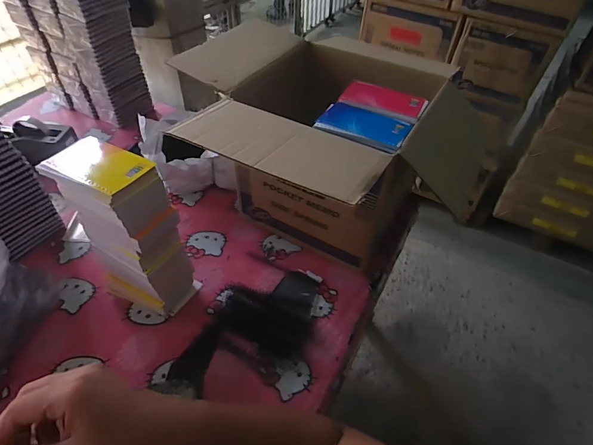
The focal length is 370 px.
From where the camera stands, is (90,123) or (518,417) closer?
(90,123)

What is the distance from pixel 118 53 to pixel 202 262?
2.061 feet

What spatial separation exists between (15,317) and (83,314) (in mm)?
98

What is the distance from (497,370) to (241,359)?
1289 mm

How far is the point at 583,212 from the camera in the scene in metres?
1.686

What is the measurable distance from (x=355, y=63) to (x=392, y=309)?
48.13 inches

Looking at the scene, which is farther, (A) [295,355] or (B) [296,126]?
(A) [295,355]

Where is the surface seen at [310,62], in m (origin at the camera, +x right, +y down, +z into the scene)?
(0.030, -0.340, 0.778)

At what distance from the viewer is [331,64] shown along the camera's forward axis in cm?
75.9

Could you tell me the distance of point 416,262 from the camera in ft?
6.040

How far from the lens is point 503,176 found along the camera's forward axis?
186.9cm

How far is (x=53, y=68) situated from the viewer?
1.029 m

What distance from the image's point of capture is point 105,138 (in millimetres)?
1022

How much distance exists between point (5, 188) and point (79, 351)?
32.7 cm

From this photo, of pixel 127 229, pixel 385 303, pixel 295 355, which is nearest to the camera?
pixel 127 229

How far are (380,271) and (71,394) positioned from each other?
0.598 metres

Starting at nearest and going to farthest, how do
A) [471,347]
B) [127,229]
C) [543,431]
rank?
[127,229]
[543,431]
[471,347]

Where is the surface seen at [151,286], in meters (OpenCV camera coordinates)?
(-0.227, 0.100, 0.576)

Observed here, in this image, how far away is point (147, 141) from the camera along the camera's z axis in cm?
87.0

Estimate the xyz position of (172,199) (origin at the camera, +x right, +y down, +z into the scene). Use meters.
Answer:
(-0.292, -0.054, 0.860)

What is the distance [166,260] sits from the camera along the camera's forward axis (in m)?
0.591

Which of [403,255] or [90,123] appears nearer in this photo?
[90,123]

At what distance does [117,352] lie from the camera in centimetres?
60.4
